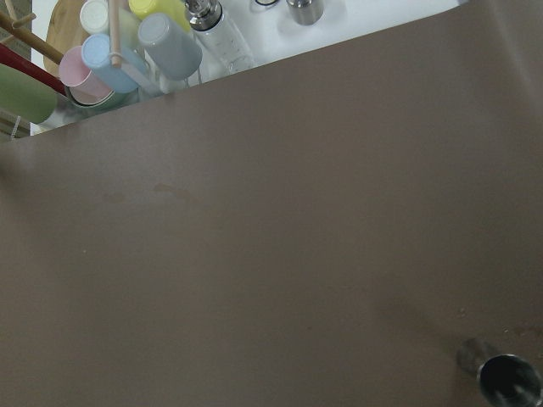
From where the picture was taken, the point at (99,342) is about 56.3 centimetres away.
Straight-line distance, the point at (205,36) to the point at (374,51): 23.8 centimetres.
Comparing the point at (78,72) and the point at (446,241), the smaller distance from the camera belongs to the point at (446,241).
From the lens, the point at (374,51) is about 52.5 centimetres away.
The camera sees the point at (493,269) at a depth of 43.9 centimetres.
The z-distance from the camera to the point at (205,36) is 56.6 centimetres.
